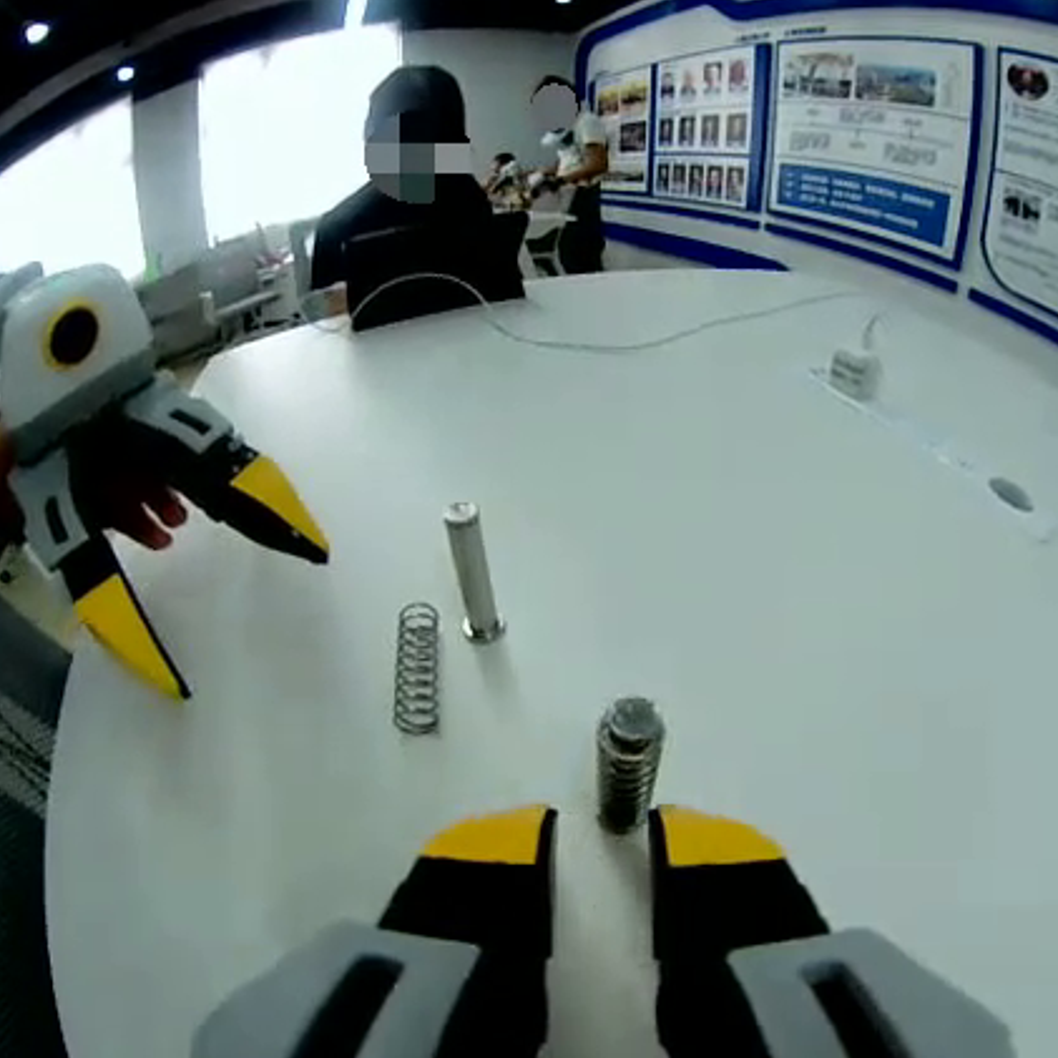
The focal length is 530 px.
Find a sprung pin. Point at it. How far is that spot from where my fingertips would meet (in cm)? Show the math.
Where the fingertips would meet: at (620, 803), depth: about 12.5 cm
Sprung pin: at (629, 762), depth: about 11.6 cm
Ahead = object depth - fingertip depth = 11.6 - 12.5 = -0.9 cm
Right of the fingertips: about 0.2 cm
Down from the fingertips: about -1.5 cm
Total distance = sqrt(ahead^2 + right^2 + down^2) = sqrt((-0.9)^2 + 0.2^2 + (-1.5)^2) = 1.8 cm
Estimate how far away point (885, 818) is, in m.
0.14
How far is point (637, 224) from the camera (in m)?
3.45
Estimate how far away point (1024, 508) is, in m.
0.29
